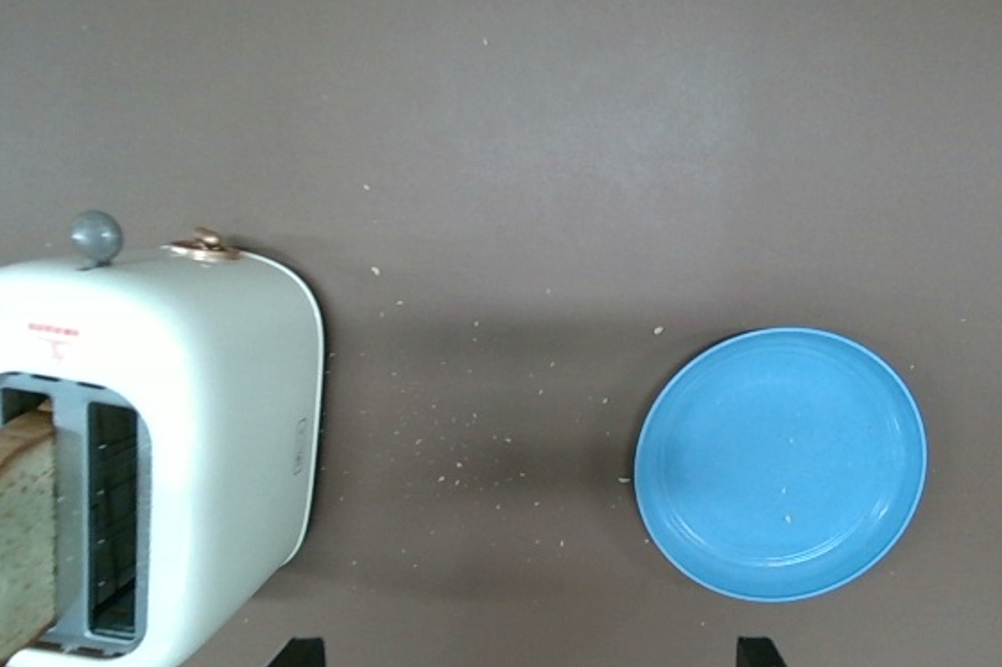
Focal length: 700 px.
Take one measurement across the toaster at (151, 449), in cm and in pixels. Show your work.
True size ≈ 15.8 cm
Edges: (58, 449), (318, 449)
Size in the image = 318 − 58 = 260 px
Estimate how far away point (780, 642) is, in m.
0.531
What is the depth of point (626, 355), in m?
0.481
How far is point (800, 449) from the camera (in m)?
0.489
